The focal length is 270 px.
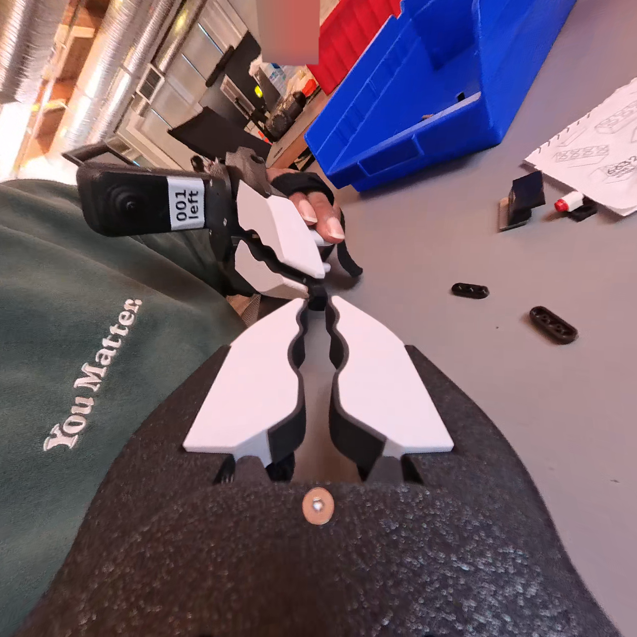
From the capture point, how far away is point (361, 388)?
3.09 inches

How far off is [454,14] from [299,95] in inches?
22.48

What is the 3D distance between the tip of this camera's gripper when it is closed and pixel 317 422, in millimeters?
108

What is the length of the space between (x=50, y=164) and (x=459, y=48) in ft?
19.888

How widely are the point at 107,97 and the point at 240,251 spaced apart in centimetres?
628.2

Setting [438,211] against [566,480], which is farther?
[438,211]

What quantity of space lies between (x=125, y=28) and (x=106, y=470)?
5959 millimetres

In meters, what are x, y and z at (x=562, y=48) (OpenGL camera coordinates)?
(0.227, 0.251, -0.249)

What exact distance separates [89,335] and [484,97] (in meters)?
0.351

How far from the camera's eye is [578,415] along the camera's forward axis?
11.2 centimetres

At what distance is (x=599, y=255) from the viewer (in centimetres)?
13.9

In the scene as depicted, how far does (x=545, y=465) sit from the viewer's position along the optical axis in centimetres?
11.1

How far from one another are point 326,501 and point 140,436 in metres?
0.048

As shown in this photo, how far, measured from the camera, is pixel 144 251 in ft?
1.010

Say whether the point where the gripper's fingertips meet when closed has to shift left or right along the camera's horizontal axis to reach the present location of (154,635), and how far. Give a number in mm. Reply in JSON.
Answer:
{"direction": "left", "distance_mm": 22}

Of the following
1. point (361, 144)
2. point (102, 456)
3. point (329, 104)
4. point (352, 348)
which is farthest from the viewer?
point (361, 144)

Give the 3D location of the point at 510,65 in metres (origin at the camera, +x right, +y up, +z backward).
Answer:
(0.152, 0.201, -0.212)

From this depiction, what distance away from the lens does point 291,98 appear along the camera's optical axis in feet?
2.708

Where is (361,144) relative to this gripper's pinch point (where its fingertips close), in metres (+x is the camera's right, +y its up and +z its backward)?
(0.062, 0.240, -0.236)

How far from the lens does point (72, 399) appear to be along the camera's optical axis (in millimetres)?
183

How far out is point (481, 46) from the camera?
18.2cm

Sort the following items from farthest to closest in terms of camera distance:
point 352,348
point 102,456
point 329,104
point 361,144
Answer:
point 361,144 > point 329,104 > point 102,456 > point 352,348

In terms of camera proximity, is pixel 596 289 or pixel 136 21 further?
pixel 136 21

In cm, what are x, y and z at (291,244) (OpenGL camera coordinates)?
(-1.4, 3.9, -14.1)

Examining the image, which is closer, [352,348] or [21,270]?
[352,348]

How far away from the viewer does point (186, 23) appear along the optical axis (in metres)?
4.339

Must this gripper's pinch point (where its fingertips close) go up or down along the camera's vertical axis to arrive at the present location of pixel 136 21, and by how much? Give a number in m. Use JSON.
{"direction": "up", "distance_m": 4.143}
